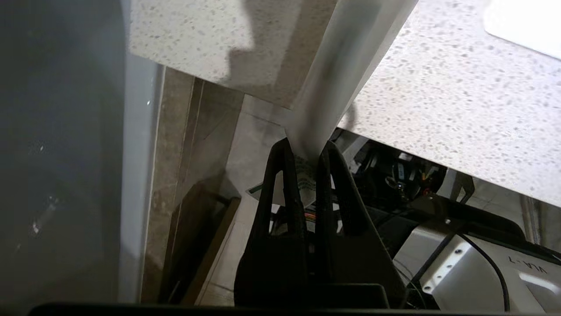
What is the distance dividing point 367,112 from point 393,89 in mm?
32

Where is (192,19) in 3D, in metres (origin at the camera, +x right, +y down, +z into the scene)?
(-0.087, -0.140, 0.281)

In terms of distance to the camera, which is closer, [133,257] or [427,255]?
[427,255]

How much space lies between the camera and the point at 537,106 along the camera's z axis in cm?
27.2

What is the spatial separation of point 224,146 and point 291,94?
33.61 inches

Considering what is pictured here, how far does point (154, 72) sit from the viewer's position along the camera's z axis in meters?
0.551

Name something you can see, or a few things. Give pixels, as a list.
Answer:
- long white packet [346, 65]

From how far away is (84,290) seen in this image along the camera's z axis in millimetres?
922

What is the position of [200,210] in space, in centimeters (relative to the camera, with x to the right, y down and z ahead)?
(-29.2, 17.7, 103.3)

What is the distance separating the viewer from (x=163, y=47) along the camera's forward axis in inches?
11.68

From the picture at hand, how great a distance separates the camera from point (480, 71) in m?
0.266

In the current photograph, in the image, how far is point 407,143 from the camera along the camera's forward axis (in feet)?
1.009

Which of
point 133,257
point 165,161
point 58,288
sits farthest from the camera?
point 58,288

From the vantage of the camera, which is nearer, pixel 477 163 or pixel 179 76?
pixel 477 163

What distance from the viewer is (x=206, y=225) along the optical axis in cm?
120.4

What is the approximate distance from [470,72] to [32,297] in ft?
4.517

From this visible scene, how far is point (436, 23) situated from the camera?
10.01 inches

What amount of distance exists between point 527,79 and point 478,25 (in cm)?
7.1
